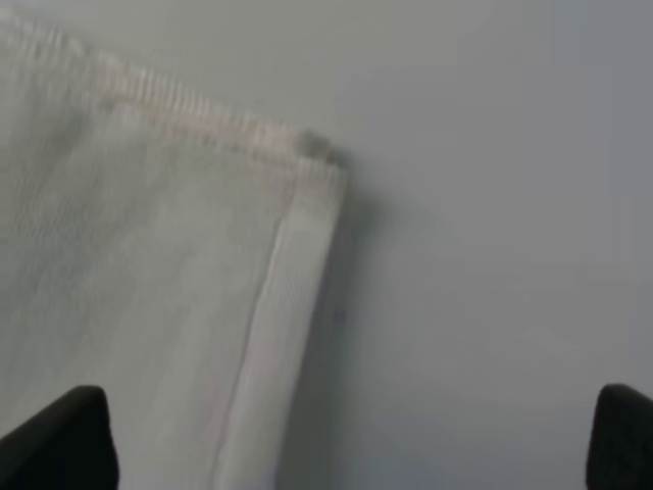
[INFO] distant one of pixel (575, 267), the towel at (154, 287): pixel (575, 267)
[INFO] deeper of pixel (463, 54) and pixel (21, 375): pixel (463, 54)
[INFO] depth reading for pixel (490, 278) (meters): 0.239
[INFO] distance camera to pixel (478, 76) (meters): 0.253
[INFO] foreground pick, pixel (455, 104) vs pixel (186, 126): pixel (186, 126)
